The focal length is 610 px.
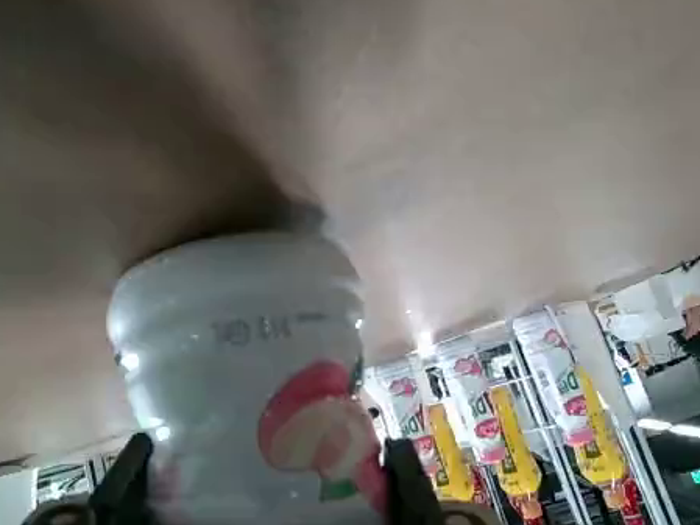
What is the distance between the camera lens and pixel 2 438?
1.387 feet

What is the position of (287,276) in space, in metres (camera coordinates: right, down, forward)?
(-0.012, 0.003, 0.118)

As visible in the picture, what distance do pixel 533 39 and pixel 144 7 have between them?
60 millimetres

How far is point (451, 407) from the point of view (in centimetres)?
104.4

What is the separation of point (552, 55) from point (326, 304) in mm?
60

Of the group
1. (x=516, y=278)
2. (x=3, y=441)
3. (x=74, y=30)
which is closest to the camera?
(x=74, y=30)

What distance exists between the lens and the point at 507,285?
1.430ft

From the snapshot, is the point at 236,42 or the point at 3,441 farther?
the point at 3,441

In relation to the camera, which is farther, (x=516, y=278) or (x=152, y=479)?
(x=516, y=278)

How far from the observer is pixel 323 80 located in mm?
85

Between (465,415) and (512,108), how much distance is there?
897 millimetres

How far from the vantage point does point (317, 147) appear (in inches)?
4.19

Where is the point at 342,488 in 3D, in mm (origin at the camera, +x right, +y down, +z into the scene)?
(-2, 42, 113)

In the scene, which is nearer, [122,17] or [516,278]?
[122,17]

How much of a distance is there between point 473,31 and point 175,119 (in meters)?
0.043

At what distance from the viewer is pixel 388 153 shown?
0.393 feet

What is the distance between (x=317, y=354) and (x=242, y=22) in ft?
0.221

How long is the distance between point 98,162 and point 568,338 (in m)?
0.911

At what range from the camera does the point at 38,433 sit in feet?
1.507

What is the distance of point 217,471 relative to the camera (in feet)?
0.358

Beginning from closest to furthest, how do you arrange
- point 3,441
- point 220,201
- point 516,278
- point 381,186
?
1. point 220,201
2. point 381,186
3. point 516,278
4. point 3,441

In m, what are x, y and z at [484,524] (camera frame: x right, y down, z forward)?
(0.023, 0.045, 0.106)

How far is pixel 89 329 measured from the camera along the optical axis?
0.596 ft
